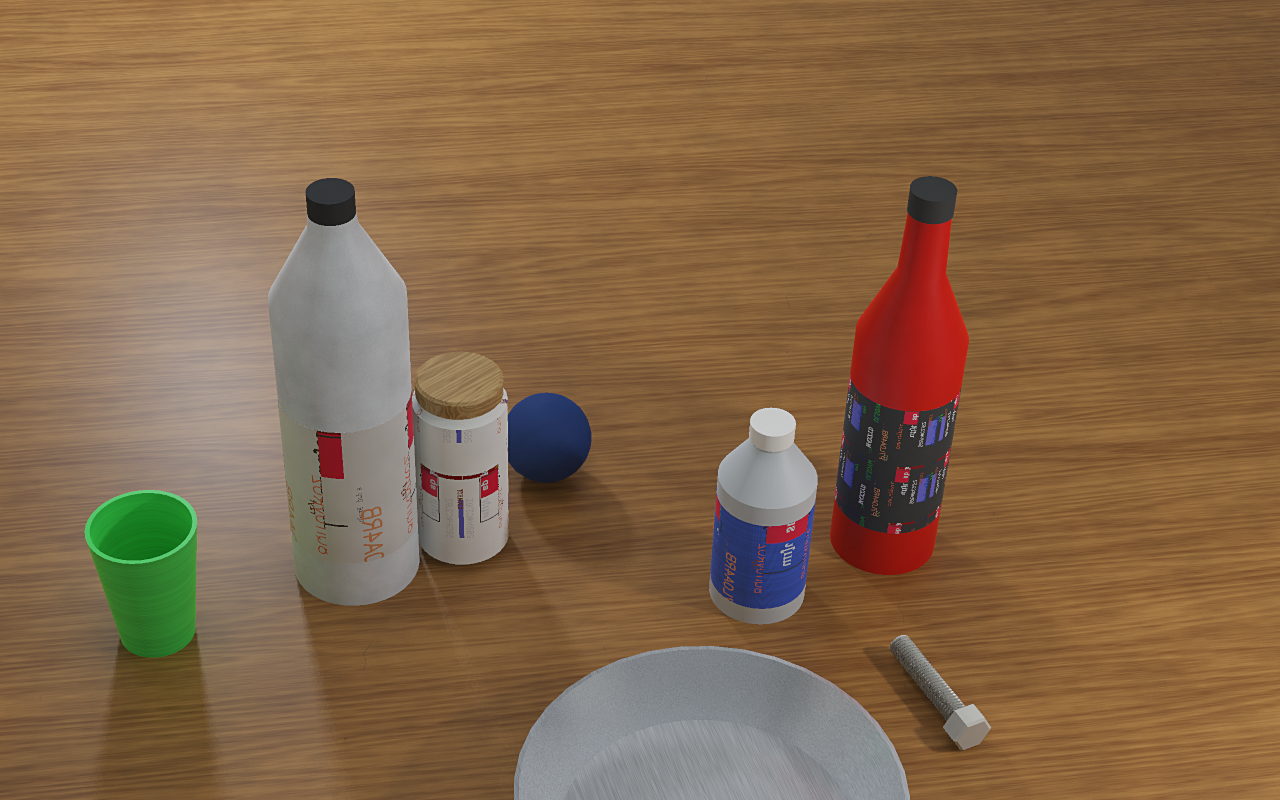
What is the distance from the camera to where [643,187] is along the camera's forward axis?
1.828 meters

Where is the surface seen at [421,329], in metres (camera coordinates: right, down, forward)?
(-0.179, -0.058, 1.648)

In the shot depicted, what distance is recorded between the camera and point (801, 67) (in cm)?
201.1

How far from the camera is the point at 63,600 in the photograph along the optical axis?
1.390 meters

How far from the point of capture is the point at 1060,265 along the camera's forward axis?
5.749 feet

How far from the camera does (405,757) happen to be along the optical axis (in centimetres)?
129.0

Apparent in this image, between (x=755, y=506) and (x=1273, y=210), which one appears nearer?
(x=755, y=506)

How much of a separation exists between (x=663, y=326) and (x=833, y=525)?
0.285 meters

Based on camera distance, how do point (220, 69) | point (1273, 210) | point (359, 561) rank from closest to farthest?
point (359, 561), point (1273, 210), point (220, 69)

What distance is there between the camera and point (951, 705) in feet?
4.318

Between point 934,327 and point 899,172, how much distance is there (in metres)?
0.571

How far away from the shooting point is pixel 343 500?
52.58 inches

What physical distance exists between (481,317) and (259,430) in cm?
22.2

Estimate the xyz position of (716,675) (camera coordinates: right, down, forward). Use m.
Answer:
(0.050, 0.180, 1.314)

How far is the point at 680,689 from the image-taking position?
4.312ft

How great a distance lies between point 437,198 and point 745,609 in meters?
0.583

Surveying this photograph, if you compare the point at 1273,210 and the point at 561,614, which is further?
the point at 1273,210
